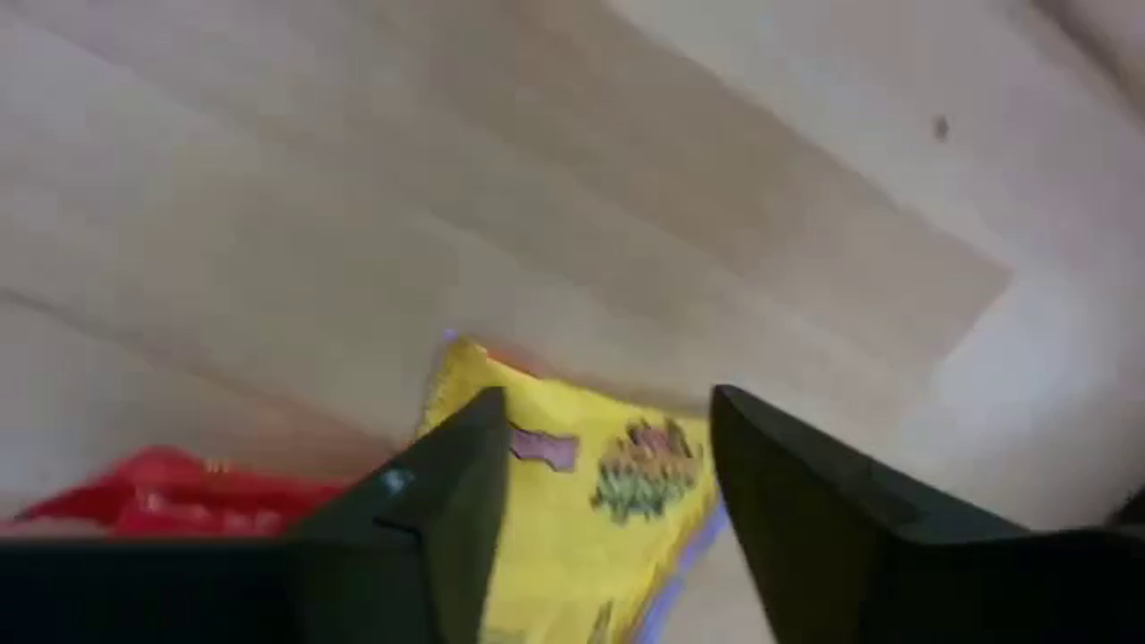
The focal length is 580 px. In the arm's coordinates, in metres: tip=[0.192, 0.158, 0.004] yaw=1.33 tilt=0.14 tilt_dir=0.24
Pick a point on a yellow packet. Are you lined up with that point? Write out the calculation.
Yellow packet: at (591, 492)
Going straight down, the gripper lands at: (616, 373)
Error right in the image ≈ -0.006 m
Error up in the image ≈ -0.021 m
Image right, in the arm's axes = (cos(yaw), sin(yaw)) = (cos(1.33), sin(1.33)) = (0.238, 0.971)
Image up, in the arm's axes = (-sin(yaw), cos(yaw)) = (-0.971, 0.238)
Move = error right × image right + error up × image up = -0.006 × (0.238, 0.971) + (-0.021) × (-0.971, 0.238) = (0.019, -0.011) m
Goal = tip + move = (0.192, 0.158) + (0.019, -0.011) = (0.211, 0.147) m
Distance to move = √(0.019² + (-0.011)²) = 0.022 m
Lined up (within 0.02 m)? 0.022 ≥ 0.02, so no
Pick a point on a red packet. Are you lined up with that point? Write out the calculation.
Red packet: at (170, 492)
Going straight down, the gripper lands at: (616, 373)
Error right in the image ≈ -0.082 m
Error up in the image ≈ -0.007 m
Image right, in the arm's axes = (cos(yaw), sin(yaw)) = (cos(1.33), sin(1.33)) = (0.238, 0.971)
Image up, in the arm's axes = (-sin(yaw), cos(yaw)) = (-0.971, 0.238)
Move = error right × image right + error up × image up = -0.082 × (0.238, 0.971) + (-0.007) × (-0.971, 0.238) = (-0.013, -0.081) m
Goal = tip + move = (0.192, 0.158) + (-0.013, -0.081) = (0.179, 0.077) m
Distance to move = √((-0.013)² + (-0.081)²) = 0.082 m
Lined up (within 0.02 m)? 0.082 ≥ 0.02, so no
